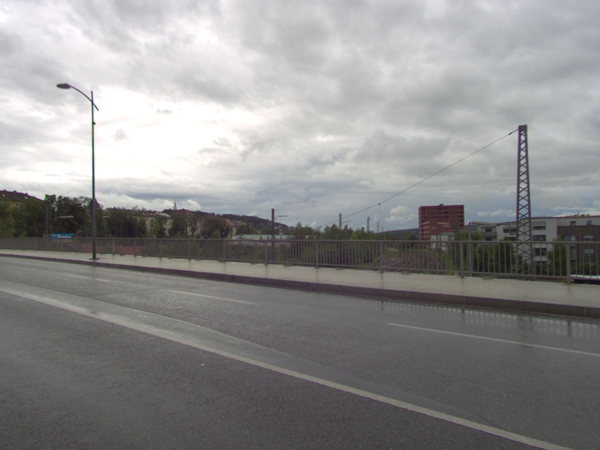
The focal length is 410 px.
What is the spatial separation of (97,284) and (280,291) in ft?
17.9

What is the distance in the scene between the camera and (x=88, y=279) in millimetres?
13115

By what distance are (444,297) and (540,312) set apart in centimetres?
176

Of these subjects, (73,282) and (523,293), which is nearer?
(523,293)

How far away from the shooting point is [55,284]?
37.5ft

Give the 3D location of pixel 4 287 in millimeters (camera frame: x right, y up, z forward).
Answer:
(-8074, -1680, 10538)

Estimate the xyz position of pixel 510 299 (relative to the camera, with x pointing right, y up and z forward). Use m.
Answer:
(4.15, -1.45, 8.59)

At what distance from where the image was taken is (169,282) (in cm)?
1228

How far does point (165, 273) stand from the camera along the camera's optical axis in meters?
15.4

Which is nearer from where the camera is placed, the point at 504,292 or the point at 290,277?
the point at 504,292

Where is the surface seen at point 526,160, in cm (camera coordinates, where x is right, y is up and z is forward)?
(1300, 360, 2512)

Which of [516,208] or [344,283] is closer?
[344,283]

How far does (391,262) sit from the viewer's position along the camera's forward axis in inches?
525

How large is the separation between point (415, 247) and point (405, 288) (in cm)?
296

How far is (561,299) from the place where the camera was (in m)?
8.59

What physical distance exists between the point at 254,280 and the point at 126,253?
13160 millimetres

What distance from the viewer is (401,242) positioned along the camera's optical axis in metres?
13.1

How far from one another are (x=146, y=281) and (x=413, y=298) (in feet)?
26.2

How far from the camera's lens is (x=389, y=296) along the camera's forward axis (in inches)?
396

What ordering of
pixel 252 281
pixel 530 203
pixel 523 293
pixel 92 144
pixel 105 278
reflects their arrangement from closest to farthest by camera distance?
1. pixel 523 293
2. pixel 252 281
3. pixel 105 278
4. pixel 92 144
5. pixel 530 203

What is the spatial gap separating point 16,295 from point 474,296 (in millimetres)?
10395

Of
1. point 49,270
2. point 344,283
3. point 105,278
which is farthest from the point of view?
point 49,270

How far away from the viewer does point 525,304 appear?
844cm
